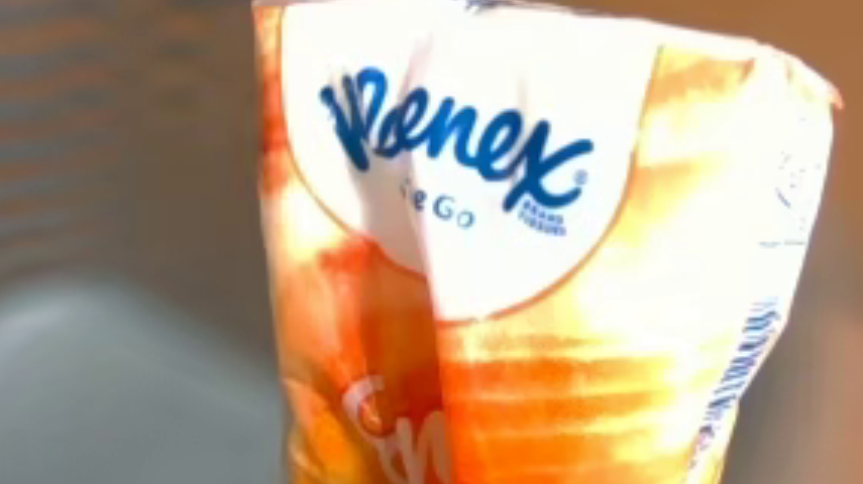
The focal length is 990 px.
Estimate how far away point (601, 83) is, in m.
0.077
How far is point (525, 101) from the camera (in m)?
0.078
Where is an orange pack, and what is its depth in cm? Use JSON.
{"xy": [543, 164], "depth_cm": 7.8}
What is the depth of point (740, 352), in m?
0.083
